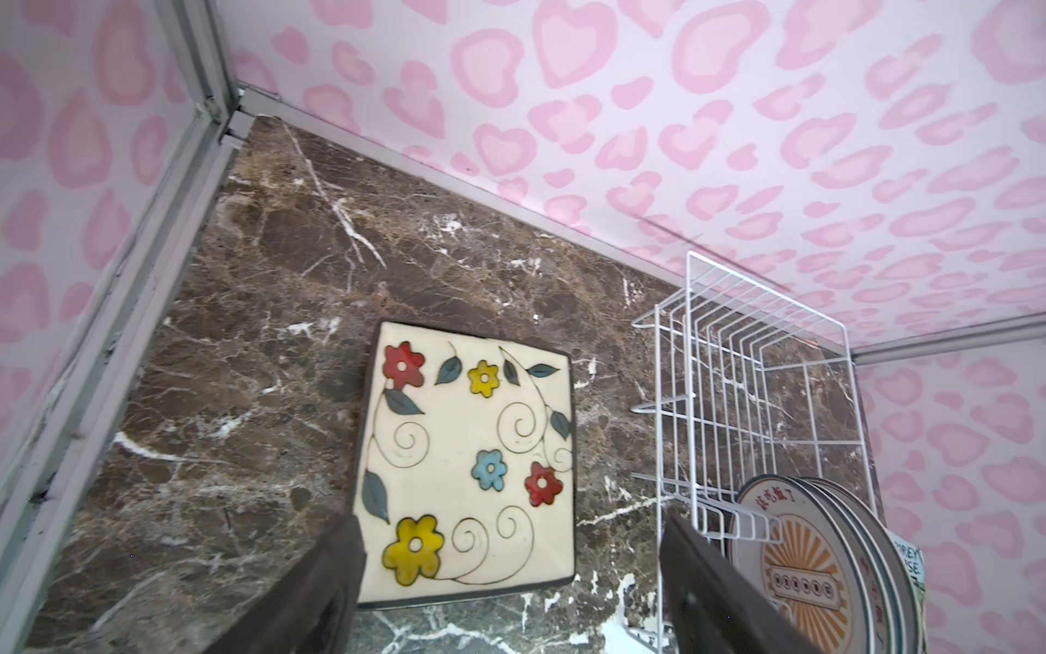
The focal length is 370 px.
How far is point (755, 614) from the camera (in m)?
0.06
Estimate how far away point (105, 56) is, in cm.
26.1
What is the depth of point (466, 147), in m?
0.43
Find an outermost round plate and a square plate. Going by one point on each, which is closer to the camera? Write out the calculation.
Outermost round plate: pixel (804, 573), depth ≈ 38.1 cm
Square plate: pixel (463, 500), depth ≈ 33.2 cm
Depths: 33.2 < 38.1
Answer: square plate
